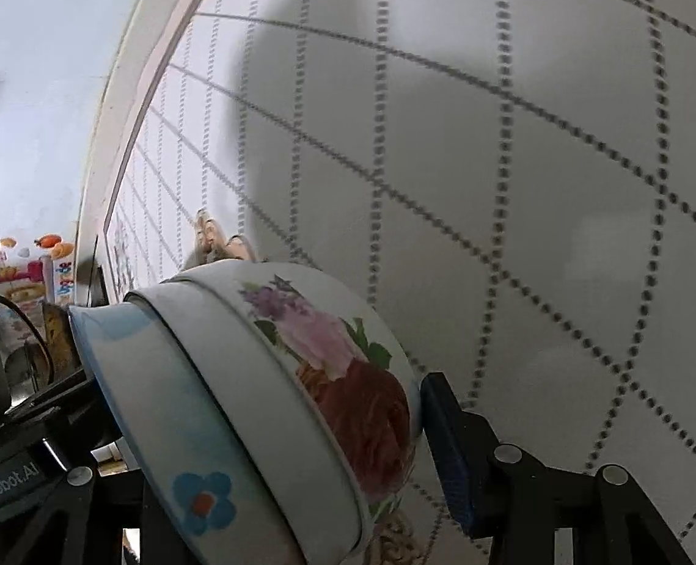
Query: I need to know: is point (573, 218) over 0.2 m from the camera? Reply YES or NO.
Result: NO.
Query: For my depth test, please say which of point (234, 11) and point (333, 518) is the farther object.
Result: point (234, 11)
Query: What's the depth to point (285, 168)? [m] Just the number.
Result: 0.194
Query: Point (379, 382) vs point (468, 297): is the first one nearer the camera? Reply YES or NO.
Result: YES.
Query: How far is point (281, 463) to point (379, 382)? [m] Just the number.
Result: 0.032
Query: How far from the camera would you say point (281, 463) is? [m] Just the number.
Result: 0.064
